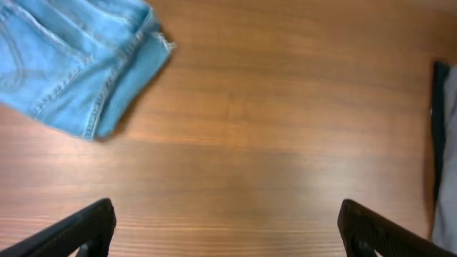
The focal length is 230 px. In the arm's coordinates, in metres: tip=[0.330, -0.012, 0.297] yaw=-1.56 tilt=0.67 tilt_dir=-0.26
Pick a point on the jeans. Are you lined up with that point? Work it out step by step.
Jeans: pixel (84, 47)
Where the gripper would land if it went straight down: (190, 180)
Error right in the picture: about -0.167 m
Error up in the picture: about 0.194 m
Picture right, in the arm's axes = (cos(yaw), sin(yaw)) = (cos(-1.56), sin(-1.56)) = (0.011, -1.000)
Picture up, in the arm's axes = (-sin(yaw), cos(yaw)) = (1.000, 0.011)
Move = error right * picture right + error up * picture up = -0.167 * (0.011, -1.000) + 0.194 * (1.000, 0.011) = (0.192, 0.169) m
Goal = tip + move = (0.330, -0.012) + (0.192, 0.169) = (0.522, 0.157) m
Length of the move = sqrt(0.192^2 + 0.169^2) = 0.256 m
Lined up (within 0.02 m)? 0.256 >= 0.02, so no
